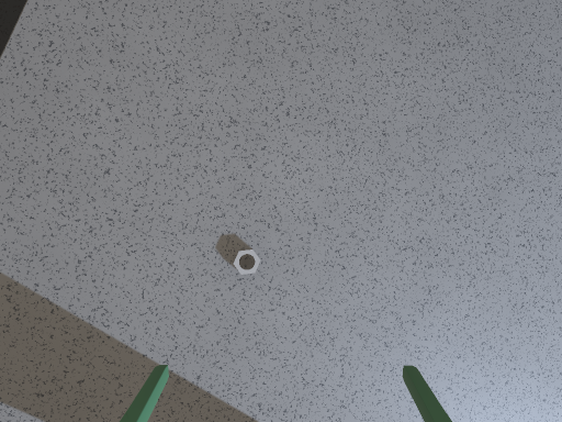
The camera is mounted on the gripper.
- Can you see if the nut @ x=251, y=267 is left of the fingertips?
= Yes.
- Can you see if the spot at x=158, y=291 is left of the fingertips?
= Yes.
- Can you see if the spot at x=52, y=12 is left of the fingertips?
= Yes.
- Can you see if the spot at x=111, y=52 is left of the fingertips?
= Yes.
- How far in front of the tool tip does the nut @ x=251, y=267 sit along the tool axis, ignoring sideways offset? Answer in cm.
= 16.6
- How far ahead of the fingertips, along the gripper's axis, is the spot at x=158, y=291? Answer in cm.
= 15.6
